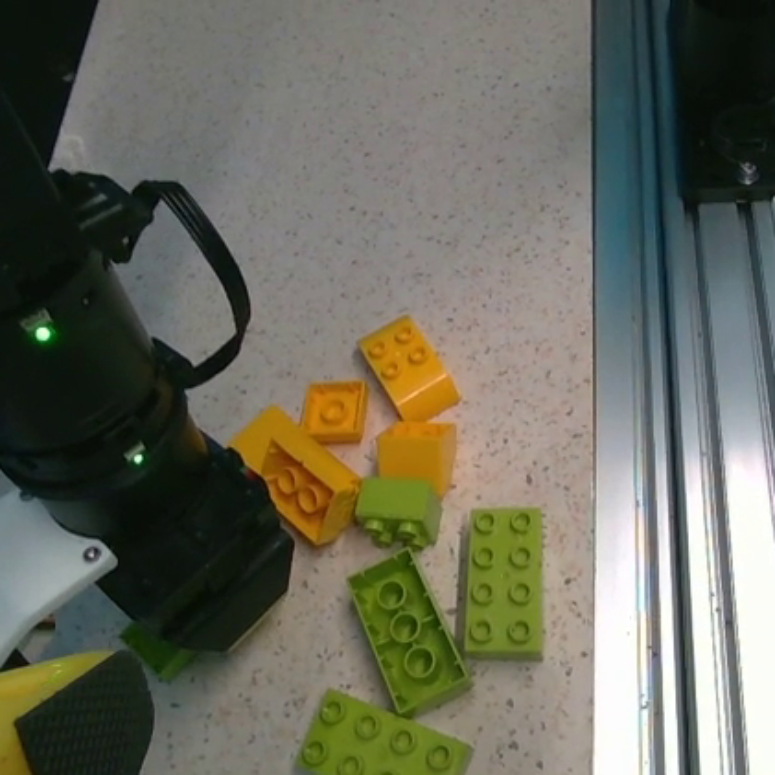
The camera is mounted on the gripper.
When handing tools across in bottom-to-top image order, which of the green brick at <374, 753> or the orange lego at <415, 378> passes over first? the green brick
If the image were flipped so that up becomes down, which side of the green brick at <374, 753> would the square green block at <505, 553> be on, left or right? right
In a frame centered on the green brick at <374, 753> with image x pointing right, is the x coordinate of the square green block at <505, 553> positive or negative? positive
If y coordinates were measured upward from the bottom edge of the photo, which of the orange lego at <415, 378> or the green brick at <374, 753> would have the larger y? the orange lego
